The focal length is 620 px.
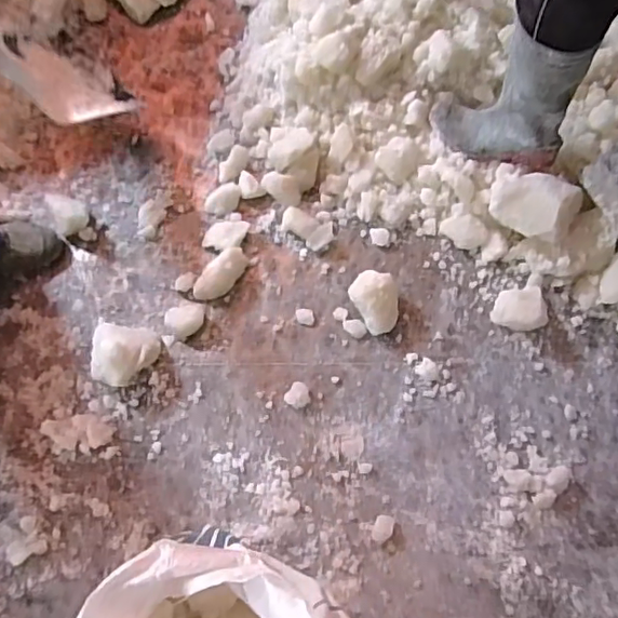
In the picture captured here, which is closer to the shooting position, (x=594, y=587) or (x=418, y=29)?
(x=594, y=587)

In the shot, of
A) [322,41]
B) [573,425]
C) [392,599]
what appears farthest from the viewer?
[322,41]

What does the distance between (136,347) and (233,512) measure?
0.34 meters

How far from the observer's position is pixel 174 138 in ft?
4.59

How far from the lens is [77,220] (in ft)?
4.34

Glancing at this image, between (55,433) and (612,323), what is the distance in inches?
42.37

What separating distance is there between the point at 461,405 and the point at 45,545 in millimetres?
772

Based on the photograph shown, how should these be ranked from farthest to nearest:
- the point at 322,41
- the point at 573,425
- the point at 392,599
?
the point at 322,41
the point at 573,425
the point at 392,599

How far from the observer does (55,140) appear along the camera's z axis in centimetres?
141.5

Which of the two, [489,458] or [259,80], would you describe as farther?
[259,80]

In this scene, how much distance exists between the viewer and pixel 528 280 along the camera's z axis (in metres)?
1.21

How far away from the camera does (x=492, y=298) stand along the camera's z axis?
120.5cm

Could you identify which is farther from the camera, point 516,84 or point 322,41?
point 322,41

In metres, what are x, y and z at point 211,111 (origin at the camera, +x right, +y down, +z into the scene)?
(-0.212, -0.435, 1.412)

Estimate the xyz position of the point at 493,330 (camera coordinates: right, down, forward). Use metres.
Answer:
(0.363, 0.042, 1.184)

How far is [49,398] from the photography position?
1.20 metres

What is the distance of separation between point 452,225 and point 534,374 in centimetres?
34.3

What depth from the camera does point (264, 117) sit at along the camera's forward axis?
4.476 ft

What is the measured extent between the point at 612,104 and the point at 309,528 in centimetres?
100.5

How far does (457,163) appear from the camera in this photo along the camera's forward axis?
1.23 meters

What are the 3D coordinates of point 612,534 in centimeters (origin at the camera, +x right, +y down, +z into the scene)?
(53.6, 39.8, 103.5)

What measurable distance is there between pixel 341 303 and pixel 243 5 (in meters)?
0.78

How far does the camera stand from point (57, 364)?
1.22m
